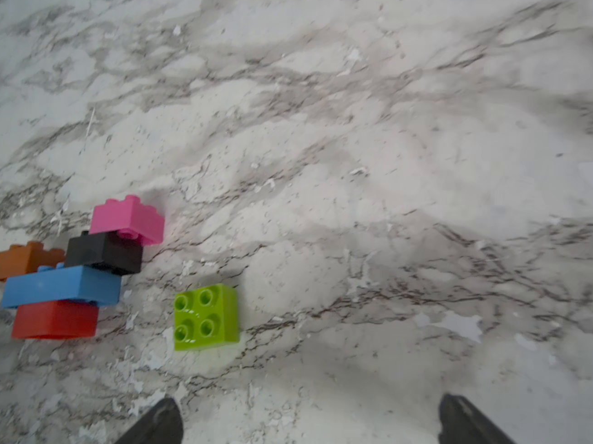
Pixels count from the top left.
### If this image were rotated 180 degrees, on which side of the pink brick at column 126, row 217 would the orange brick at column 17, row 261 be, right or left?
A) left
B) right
B) right

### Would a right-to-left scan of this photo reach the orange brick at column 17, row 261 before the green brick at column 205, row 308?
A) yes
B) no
B) no

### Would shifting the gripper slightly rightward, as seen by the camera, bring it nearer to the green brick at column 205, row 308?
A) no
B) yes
A) no

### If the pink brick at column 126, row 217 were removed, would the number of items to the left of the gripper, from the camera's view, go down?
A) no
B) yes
B) yes

